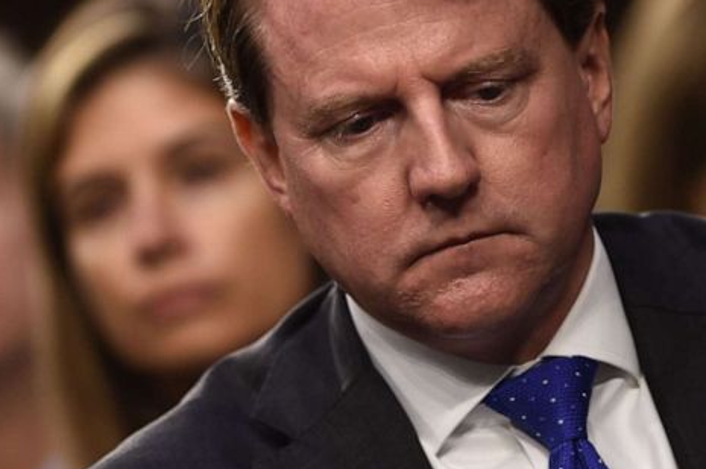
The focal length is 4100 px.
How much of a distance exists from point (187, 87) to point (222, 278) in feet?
1.50

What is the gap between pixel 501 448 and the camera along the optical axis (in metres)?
4.96

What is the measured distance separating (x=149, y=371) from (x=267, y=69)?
261 centimetres

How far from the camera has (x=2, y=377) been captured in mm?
9542

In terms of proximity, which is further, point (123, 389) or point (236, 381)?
point (123, 389)

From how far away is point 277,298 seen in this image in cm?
749

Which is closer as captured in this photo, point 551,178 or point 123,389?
point 551,178

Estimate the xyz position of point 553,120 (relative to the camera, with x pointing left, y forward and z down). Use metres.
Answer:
(-0.23, 4.71, -0.13)

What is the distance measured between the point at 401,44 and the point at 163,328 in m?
2.79

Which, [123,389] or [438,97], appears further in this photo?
[123,389]

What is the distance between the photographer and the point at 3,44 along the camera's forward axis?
432 inches

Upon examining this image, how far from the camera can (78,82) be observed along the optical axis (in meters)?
7.69

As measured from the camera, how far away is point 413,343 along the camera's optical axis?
4.99 m

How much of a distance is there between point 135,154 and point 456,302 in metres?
2.94

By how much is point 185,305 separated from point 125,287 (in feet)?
0.46

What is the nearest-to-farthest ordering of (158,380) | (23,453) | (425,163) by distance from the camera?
(425,163) < (158,380) < (23,453)

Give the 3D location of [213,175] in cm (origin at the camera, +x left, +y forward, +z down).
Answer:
(26, 762, -11)

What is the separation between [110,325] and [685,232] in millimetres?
2309

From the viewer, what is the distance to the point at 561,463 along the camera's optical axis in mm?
4819

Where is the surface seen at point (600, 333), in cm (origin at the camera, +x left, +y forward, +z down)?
(-30, 502, 12)

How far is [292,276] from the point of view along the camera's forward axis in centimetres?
755

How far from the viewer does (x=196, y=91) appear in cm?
767

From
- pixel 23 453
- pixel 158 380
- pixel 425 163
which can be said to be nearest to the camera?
pixel 425 163
